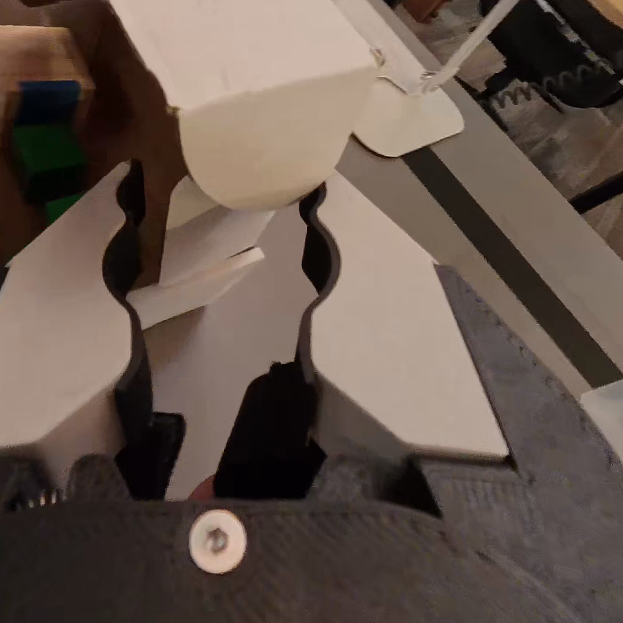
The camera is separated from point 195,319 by nine inches.
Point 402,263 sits four inches from the camera.
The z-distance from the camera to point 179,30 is three inches.
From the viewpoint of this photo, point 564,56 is fifty-seven inches away.
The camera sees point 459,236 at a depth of fifteen inches.
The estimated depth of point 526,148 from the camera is ninety-eight inches.
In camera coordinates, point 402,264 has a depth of four inches.
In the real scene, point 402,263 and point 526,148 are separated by one hundred seven inches, point to point.
